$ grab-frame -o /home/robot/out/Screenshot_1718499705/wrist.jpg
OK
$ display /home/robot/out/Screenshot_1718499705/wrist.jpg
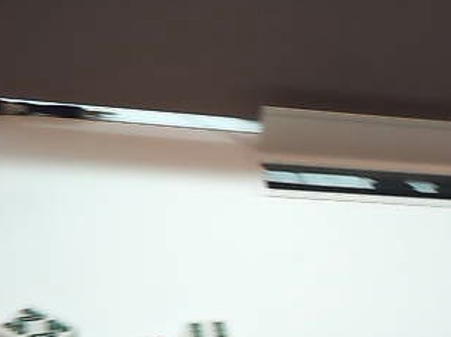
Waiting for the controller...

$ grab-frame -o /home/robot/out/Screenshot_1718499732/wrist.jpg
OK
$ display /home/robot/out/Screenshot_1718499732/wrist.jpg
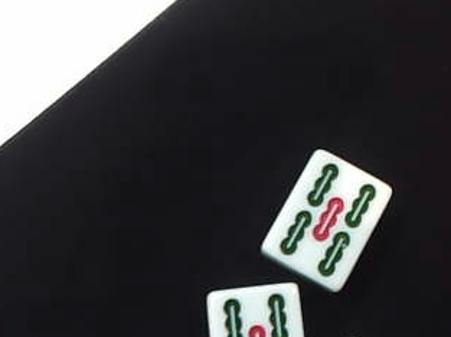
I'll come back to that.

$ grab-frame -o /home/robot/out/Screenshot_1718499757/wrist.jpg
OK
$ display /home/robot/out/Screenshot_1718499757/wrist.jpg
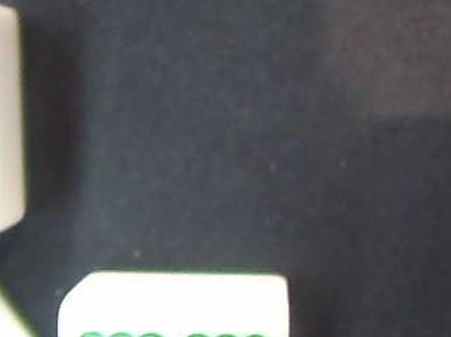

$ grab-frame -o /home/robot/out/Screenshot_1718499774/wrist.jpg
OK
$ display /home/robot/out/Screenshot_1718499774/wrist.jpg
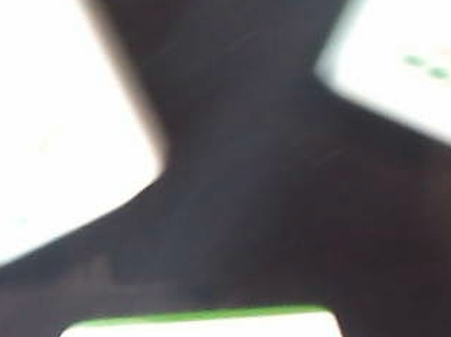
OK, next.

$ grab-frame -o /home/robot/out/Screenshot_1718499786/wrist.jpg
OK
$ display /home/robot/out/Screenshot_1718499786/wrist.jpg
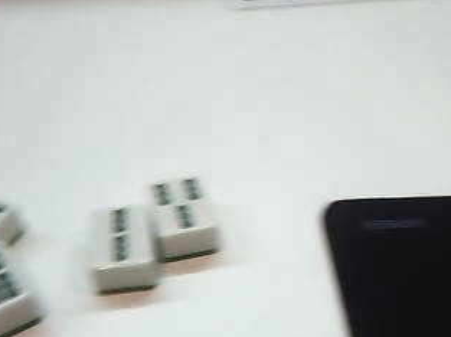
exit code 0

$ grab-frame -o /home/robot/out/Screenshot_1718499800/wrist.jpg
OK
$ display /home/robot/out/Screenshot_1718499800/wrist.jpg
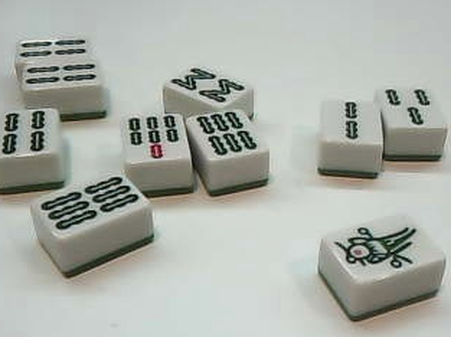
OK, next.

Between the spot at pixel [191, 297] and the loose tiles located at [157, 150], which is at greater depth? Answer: Of the spot at pixel [191, 297] and the loose tiles located at [157, 150], the camera is farther from the loose tiles located at [157, 150].
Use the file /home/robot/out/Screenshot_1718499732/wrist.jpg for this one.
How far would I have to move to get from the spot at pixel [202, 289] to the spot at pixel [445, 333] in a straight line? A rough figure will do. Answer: The spot at pixel [202, 289] and the spot at pixel [445, 333] sit about 0.10 m from each other.
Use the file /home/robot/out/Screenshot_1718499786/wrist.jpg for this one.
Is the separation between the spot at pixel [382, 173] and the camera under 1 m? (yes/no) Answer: Yes
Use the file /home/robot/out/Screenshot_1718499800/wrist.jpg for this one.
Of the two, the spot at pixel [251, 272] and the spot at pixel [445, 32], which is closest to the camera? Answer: Checking the spot at pixel [251, 272] against the spot at pixel [445, 32], the one with less depth is the spot at pixel [251, 272].
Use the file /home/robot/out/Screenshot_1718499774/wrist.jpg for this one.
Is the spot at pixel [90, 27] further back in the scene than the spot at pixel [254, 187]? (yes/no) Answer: No
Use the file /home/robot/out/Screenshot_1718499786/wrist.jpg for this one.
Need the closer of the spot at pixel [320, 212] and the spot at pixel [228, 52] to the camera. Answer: Measured from the camera, the closer of the spot at pixel [320, 212] and the spot at pixel [228, 52] is the spot at pixel [320, 212].
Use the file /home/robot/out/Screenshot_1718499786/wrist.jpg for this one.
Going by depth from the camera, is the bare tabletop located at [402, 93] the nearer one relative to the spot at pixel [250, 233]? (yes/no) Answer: No
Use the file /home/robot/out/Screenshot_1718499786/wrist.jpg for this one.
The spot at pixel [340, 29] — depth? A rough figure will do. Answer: Seen from the camera, the spot at pixel [340, 29] lies at a depth of 0.55 m.
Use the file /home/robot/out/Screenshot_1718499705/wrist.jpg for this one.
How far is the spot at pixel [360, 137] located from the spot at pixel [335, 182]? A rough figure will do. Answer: A straight line from the spot at pixel [360, 137] to the spot at pixel [335, 182] would be 0.08 m long.
